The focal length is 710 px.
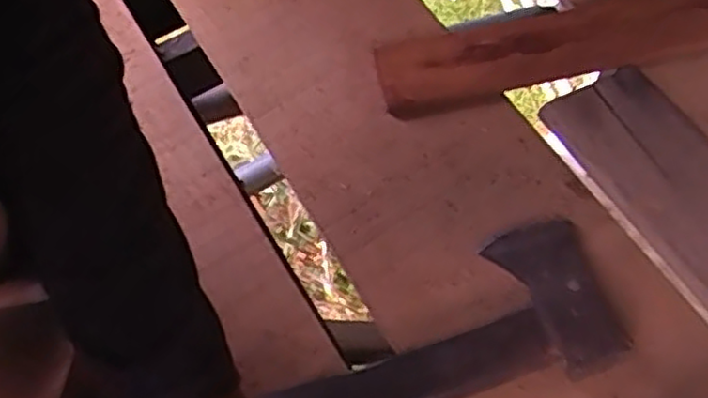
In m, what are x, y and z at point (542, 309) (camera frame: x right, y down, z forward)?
(0.131, 0.077, 0.485)

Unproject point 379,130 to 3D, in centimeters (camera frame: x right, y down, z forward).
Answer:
(2.1, -5.6, 57.6)

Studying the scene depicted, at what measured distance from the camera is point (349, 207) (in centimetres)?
53.9

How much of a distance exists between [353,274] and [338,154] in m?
0.103

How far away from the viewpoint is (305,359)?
49.3 centimetres

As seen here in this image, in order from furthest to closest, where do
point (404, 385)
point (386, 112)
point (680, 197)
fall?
1. point (386, 112)
2. point (680, 197)
3. point (404, 385)

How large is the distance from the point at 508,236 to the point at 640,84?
190mm

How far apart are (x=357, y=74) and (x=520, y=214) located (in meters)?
0.187

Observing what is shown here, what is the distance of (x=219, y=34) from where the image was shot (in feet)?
2.136

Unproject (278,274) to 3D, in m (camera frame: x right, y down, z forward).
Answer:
(-0.056, 0.056, 0.532)

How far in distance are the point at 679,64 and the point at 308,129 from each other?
0.323 meters

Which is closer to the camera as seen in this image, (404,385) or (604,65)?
(404,385)

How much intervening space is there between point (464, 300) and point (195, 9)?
37.4cm

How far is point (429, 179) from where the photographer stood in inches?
21.65

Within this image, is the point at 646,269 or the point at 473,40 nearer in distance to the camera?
the point at 646,269

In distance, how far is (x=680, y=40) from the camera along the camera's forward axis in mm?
605

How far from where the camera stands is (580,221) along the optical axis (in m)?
0.536

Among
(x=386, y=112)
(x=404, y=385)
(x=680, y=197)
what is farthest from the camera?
(x=386, y=112)

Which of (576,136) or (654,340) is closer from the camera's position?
(654,340)

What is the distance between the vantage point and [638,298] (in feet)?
1.651

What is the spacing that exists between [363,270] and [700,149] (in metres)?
0.287

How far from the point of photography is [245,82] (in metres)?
0.619

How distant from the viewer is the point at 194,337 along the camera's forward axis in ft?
1.005
